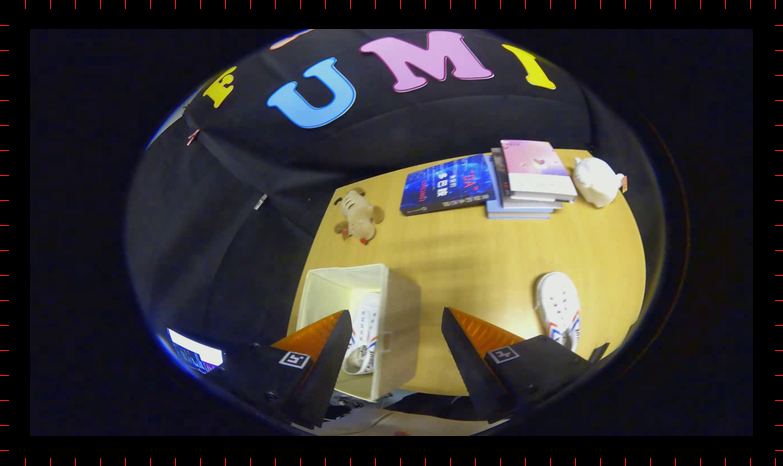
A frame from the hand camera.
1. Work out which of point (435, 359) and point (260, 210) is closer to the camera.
point (435, 359)
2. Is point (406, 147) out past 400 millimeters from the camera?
Yep.
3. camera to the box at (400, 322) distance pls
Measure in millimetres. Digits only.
286
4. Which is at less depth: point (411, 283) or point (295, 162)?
point (411, 283)
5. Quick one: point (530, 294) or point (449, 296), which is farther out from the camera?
point (449, 296)
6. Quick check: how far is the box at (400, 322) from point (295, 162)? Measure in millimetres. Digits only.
948
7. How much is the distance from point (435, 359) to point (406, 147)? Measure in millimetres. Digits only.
810
